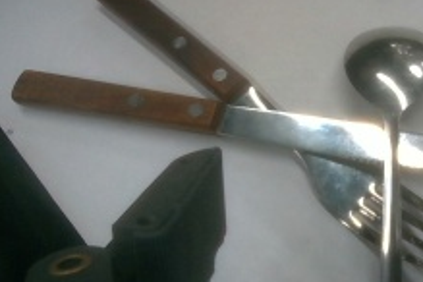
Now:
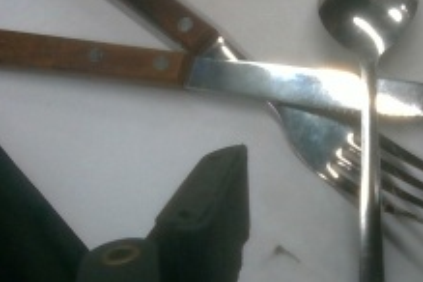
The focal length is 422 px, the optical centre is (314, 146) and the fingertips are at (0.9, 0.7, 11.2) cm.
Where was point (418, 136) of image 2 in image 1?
out of view
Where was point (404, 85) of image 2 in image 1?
out of view
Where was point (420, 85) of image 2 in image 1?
out of view
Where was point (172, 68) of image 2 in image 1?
[206, 115]
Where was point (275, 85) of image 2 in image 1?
[302, 135]
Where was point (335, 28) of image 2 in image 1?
[359, 82]
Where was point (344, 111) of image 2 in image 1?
[367, 161]
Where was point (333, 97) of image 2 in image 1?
[356, 148]
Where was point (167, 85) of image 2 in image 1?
[200, 131]
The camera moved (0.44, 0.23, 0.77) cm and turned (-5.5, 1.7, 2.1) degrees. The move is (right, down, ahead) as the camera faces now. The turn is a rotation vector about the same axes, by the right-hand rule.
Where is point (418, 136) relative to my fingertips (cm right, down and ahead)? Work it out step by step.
Match in image 1: out of view, so can't triangulate
Estimated depth ≈ 14.7 cm
Right of the camera = (x − centre x) × depth ÷ focal length = (418 − 314) × 14.7 ÷ 422 = 3.6 cm
Down from the camera = (y − centre y) × depth ÷ focal length = (136 − 146) × 14.7 ÷ 422 = -0.3 cm
Offset = (right, down, depth) − fingertips = (3.6, -0.3, 14.7) − (0.9, 0.7, 11.2) = (2.7, -1.0, 3.5) cm
Would closing now pinch that exact spot? no
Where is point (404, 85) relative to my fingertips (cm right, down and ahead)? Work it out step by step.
Match in image 1: out of view, so can't triangulate
Estimated depth ≈ 14.3 cm
Right of the camera = (x − centre x) × depth ÷ focal length = (404 − 314) × 14.3 ÷ 422 = 3.0 cm
Down from the camera = (y − centre y) × depth ÷ focal length = (85 − 146) × 14.3 ÷ 422 = -2.1 cm
Offset = (right, down, depth) − fingertips = (3.0, -2.1, 14.3) − (0.9, 0.7, 11.2) = (2.1, -2.8, 3.1) cm
Would closing now pinch that exact spot? no
